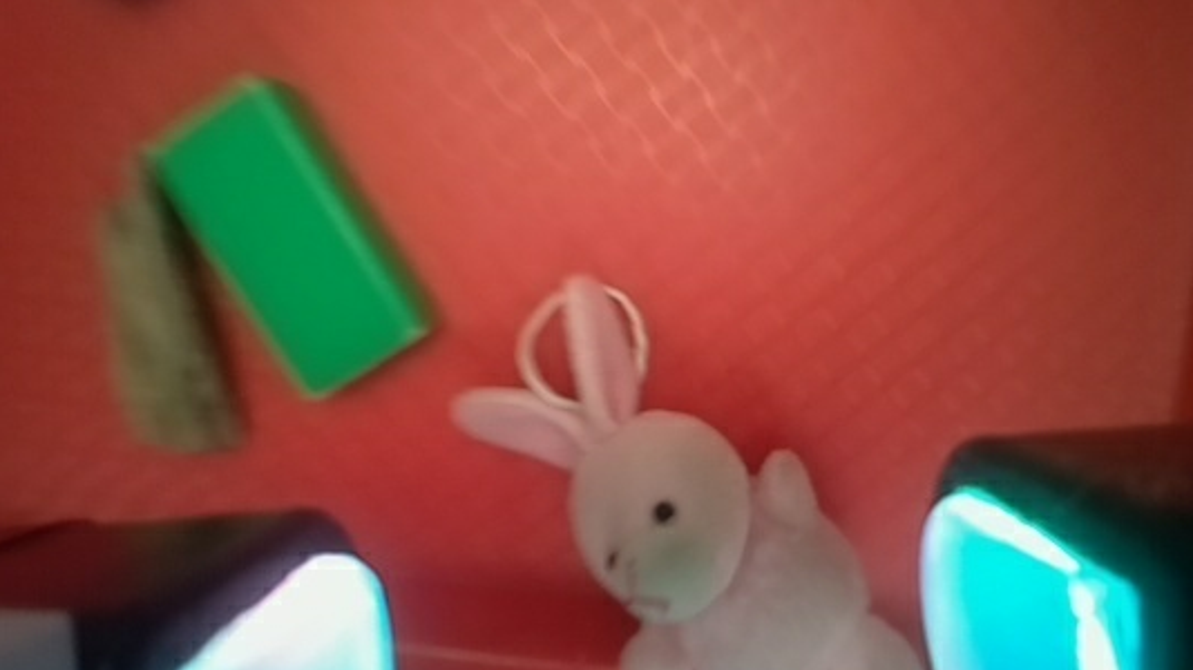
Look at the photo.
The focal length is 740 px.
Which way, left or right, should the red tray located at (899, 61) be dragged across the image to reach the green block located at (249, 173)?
left
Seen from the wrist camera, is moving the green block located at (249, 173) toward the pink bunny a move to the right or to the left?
right
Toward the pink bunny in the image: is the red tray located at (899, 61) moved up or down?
down
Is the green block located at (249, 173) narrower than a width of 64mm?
yep
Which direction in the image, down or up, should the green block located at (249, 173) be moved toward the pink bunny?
down
